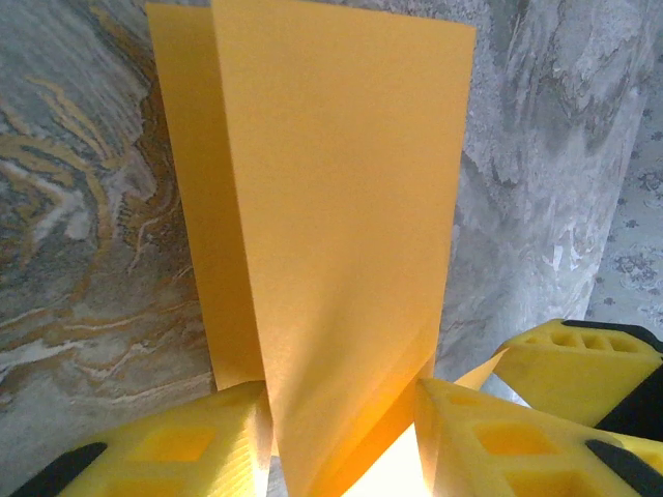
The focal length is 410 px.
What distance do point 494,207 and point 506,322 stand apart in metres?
0.101

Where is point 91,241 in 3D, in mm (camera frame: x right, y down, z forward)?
(-41, -1, 67)

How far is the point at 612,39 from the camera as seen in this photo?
0.898ft

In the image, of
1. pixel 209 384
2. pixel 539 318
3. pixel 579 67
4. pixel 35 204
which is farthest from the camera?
pixel 539 318

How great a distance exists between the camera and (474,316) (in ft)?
0.706

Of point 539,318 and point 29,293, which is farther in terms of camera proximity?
point 539,318

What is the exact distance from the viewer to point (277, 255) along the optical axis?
7.4cm

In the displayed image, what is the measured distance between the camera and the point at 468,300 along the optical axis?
201mm

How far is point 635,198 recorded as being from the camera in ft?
1.771

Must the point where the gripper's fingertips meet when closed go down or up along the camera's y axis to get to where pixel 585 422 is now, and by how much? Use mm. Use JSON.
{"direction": "down", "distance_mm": 43}

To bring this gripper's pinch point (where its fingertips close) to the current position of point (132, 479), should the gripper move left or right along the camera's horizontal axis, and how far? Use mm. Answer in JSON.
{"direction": "left", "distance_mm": 31}

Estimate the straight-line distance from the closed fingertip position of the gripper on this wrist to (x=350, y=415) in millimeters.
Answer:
22

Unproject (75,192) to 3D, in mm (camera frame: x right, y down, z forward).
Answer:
(-41, -9, 64)

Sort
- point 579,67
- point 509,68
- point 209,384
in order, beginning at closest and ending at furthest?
point 209,384
point 509,68
point 579,67

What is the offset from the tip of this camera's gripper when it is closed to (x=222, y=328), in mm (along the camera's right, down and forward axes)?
(-25, -18, -7)

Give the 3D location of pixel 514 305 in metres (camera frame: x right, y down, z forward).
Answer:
(0.116, 0.037, 0.265)

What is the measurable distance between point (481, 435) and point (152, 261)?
6.7 centimetres

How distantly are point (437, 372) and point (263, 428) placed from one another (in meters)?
0.132

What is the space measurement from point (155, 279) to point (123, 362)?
17 millimetres

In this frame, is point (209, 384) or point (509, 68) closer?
point (209, 384)

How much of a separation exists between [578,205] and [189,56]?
1.129ft

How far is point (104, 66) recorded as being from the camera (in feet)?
0.204

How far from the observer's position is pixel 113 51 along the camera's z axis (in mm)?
63

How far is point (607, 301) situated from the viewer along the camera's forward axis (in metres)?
0.585

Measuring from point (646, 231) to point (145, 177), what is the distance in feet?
2.132

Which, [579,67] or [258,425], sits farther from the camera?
[579,67]

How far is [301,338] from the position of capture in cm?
8.6
